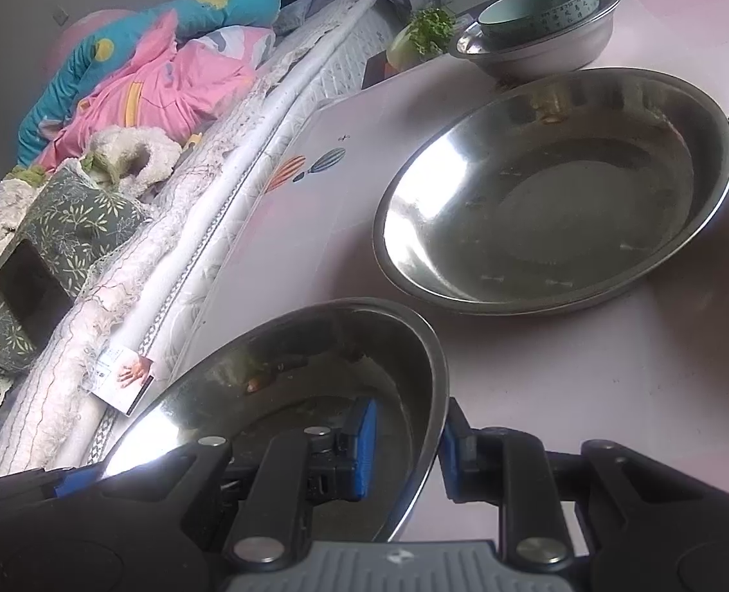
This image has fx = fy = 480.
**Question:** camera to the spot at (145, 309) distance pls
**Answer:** 487 millimeters

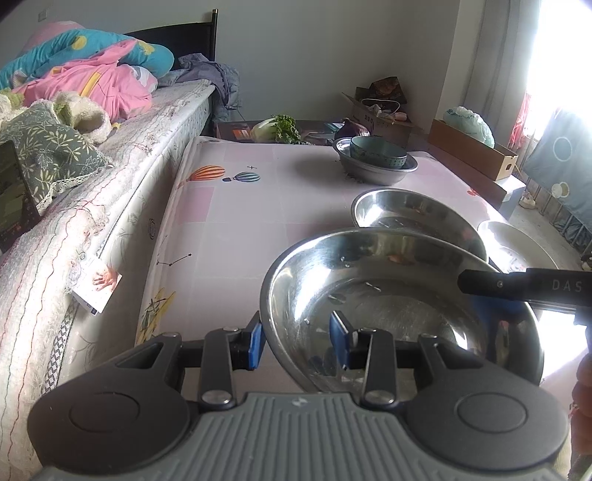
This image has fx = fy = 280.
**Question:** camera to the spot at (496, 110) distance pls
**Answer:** 1175 millimeters

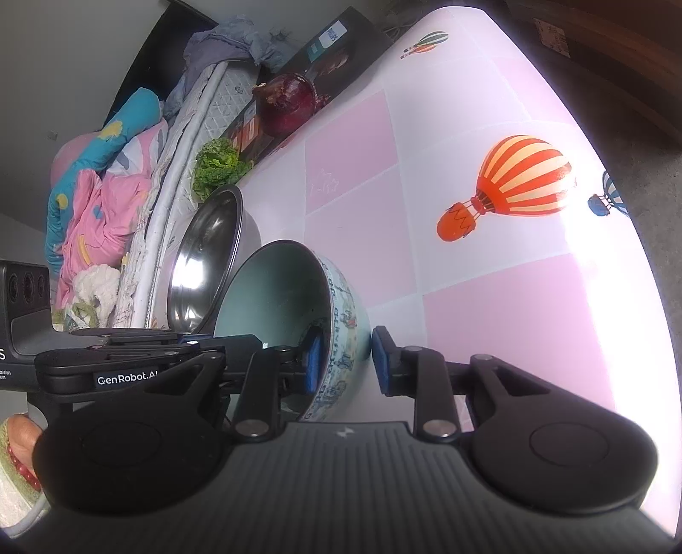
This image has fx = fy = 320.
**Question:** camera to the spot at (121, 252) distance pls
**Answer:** 776 millimeters

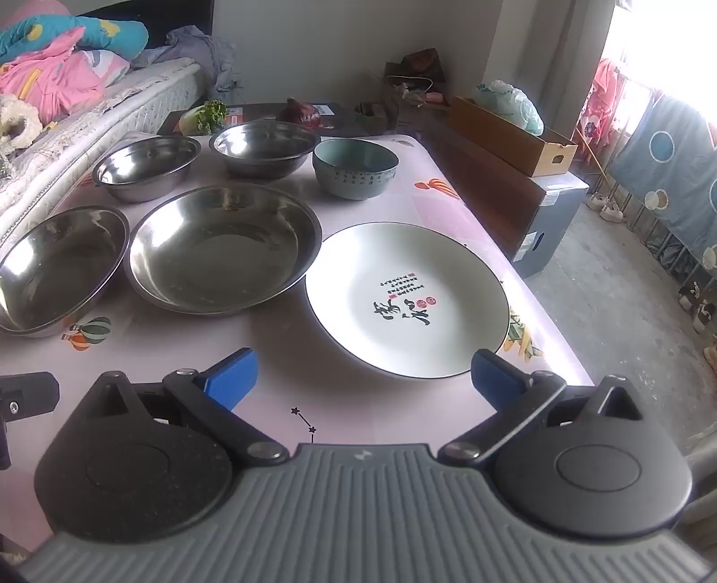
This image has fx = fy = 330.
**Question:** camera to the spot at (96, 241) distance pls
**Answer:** 297 millimeters

